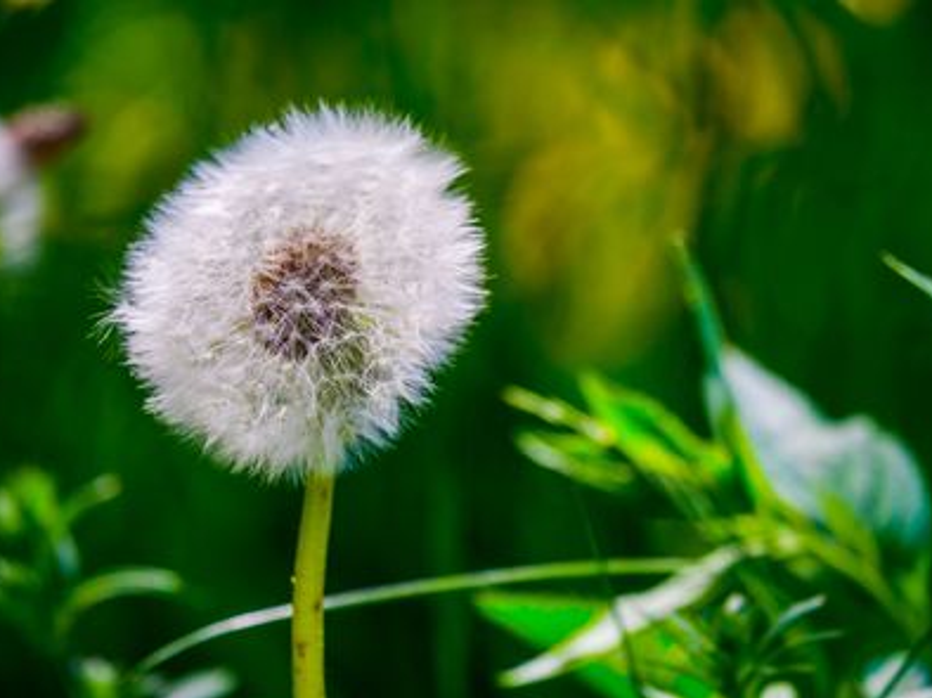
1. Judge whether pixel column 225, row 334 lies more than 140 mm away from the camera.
yes
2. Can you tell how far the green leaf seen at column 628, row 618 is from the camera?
332 mm
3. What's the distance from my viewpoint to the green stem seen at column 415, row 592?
306 mm
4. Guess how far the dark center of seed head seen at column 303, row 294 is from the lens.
270 mm
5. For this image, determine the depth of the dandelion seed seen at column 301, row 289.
269 mm
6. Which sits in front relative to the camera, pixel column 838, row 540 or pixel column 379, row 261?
pixel column 379, row 261
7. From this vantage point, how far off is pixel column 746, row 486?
360 mm
